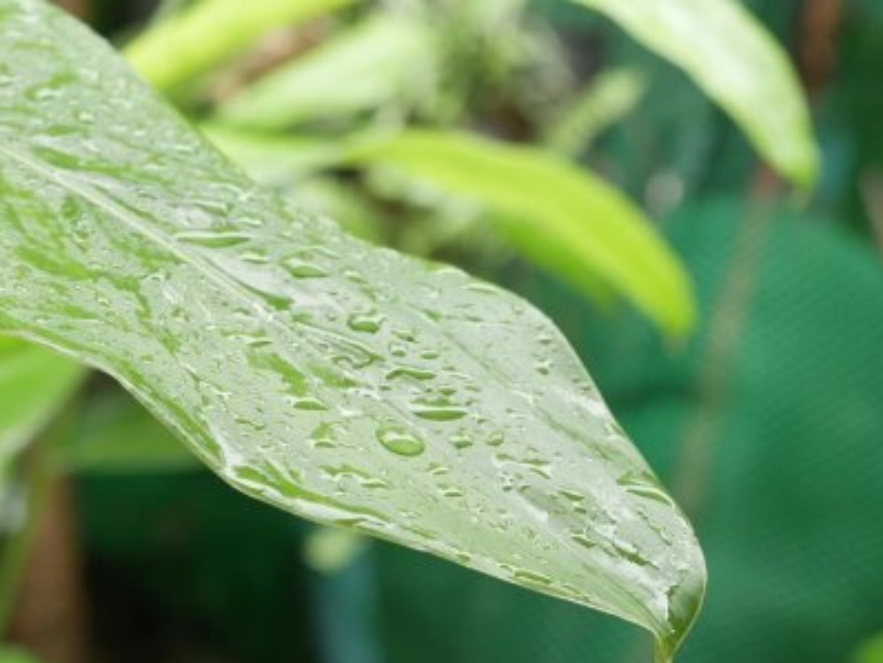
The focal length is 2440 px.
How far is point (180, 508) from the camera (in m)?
1.955
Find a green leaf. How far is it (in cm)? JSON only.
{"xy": [551, 216], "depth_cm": 106.5}
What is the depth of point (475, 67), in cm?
176.9
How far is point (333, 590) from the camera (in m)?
1.944
